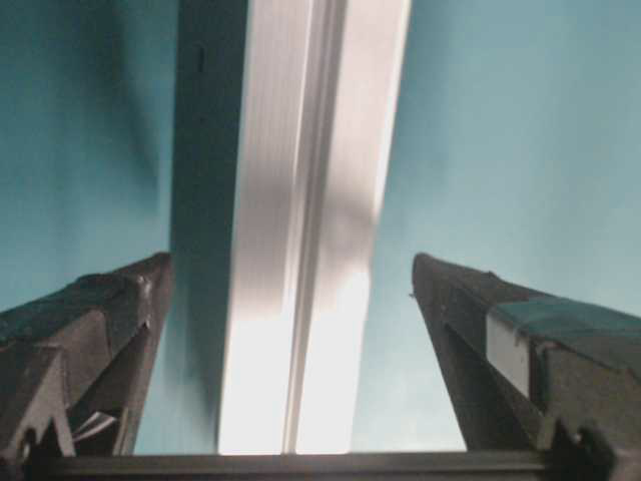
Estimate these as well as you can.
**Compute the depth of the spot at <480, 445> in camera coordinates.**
About 13.1cm

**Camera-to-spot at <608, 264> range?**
About 20.8cm

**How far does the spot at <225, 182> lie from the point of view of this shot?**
About 18.7cm

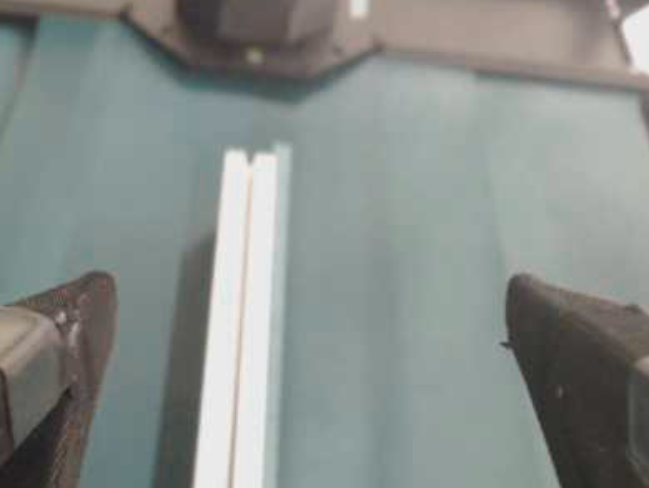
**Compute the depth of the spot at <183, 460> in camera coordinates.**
About 55.1cm

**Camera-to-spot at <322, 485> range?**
About 55.2cm

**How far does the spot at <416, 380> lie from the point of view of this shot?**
About 61.2cm

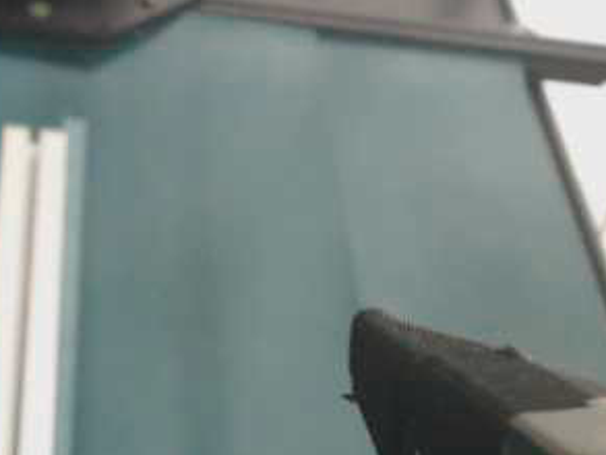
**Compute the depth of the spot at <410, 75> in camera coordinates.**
About 84.4cm

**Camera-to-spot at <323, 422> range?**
About 61.2cm

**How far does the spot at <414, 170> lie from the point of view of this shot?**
About 77.3cm

